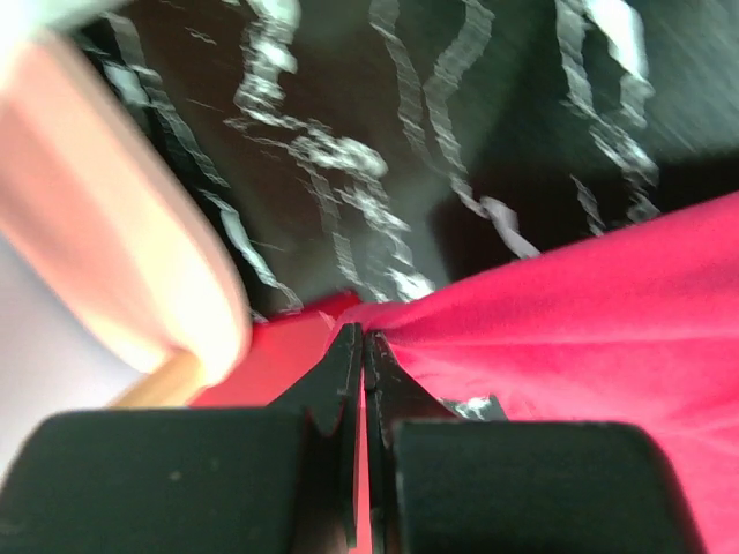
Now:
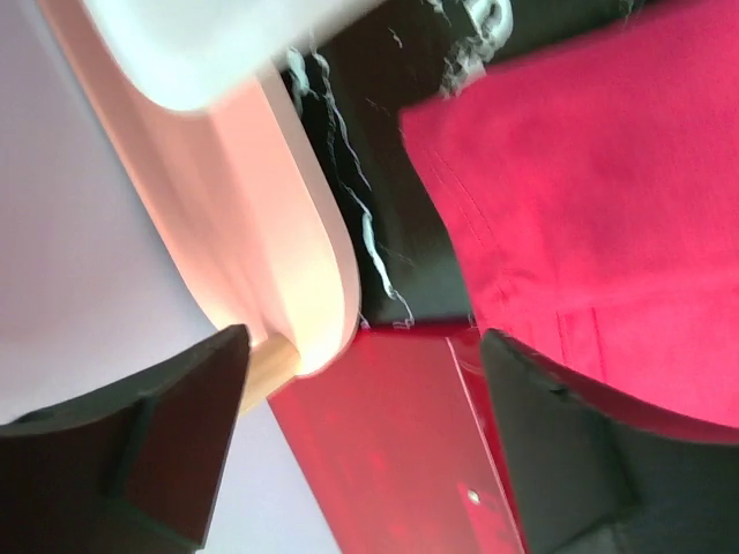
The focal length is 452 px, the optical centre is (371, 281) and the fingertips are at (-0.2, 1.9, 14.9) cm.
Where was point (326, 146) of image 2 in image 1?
[169, 154]
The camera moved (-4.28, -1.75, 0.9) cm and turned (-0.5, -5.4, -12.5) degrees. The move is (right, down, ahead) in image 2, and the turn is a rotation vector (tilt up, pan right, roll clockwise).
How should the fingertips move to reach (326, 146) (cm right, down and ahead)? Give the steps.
Same point in image 1: (169, 154)
Lens distortion: small
Without the rotation = (169, 154) rotated by (0.5, 5.4, 12.5) degrees = (249, 119)
Disparity in x = 249 - 326 = -77 px
Pixels from centre = 249 - 371 = -122 px
Depth = (focal length · move right - pixels from centre · move ahead) / disparity = (452 · (-4.28) - (-122) · 0.9) / (-77) = (-1934.56 - (-109.8)) / (-77) = -1824.76 / (-77) = 23.7 cm
Right of the camera = (x - centre x) · depth / focal length = (326 - 371) · 23.7 / 452 = -2.4 cm
Down from the camera = (y - centre y) · depth / focal length = (146 - 281) · 23.7 / 452 = -7.1 cm
Offset = (right, down, depth) - fingertips = (-2.4, -7.1, 23.7) - (-0.2, 1.9, 14.9) = (-2.2, -9.0, 8.8) cm
Would closing now pinch that exact spot? no
